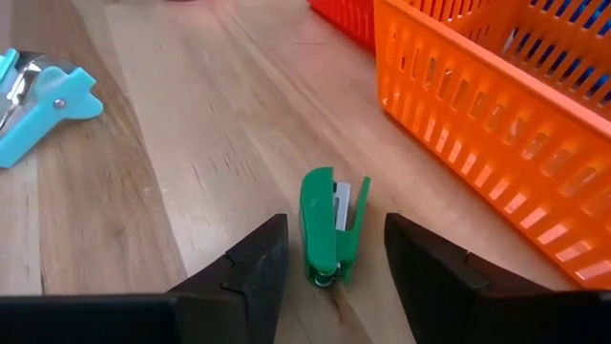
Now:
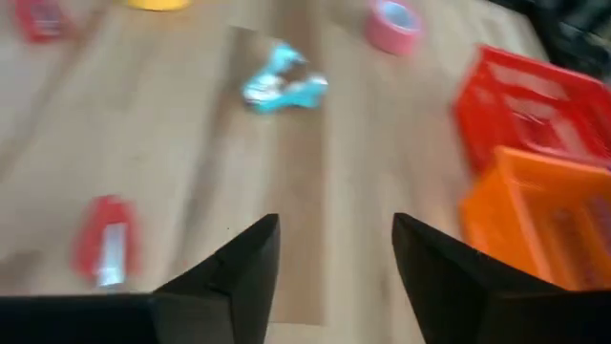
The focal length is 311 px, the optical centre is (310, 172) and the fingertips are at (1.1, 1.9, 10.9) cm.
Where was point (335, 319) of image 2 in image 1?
out of view
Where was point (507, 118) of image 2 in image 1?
out of view
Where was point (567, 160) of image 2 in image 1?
out of view
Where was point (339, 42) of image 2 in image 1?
[121, 18]
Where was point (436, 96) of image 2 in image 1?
[283, 6]
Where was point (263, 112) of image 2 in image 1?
[12, 164]
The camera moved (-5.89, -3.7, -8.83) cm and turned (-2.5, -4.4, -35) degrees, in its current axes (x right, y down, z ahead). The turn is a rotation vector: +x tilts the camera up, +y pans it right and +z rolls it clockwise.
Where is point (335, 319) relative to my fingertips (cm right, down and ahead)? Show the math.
Same point in image 1: out of view, so can't triangulate
Depth: about 17.5 cm
Right of the camera = (x - centre x) * depth / focal length = (335 - 310) * 17.5 / 311 = 1.4 cm
Down from the camera = (y - centre y) * depth / focal length = (319 - 172) * 17.5 / 311 = 8.3 cm
From the fingertips = (right, down, depth) - fingertips = (1.4, 8.3, 17.5) - (1.1, 1.9, 10.9) = (0.3, 6.4, 6.6) cm
Would the fingertips close on that exact spot? no
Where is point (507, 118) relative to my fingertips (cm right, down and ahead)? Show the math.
Same point in image 1: out of view, so can't triangulate
Depth: about 23.0 cm
Right of the camera = (x - centre x) * depth / focal length = (507 - 310) * 23.0 / 311 = 14.6 cm
Down from the camera = (y - centre y) * depth / focal length = (118 - 172) * 23.0 / 311 = -4.0 cm
From the fingertips = (right, down, depth) - fingertips = (14.6, -4.0, 23.0) - (1.1, 1.9, 10.9) = (13.5, -5.9, 12.1) cm
Would the fingertips close on that exact spot? no
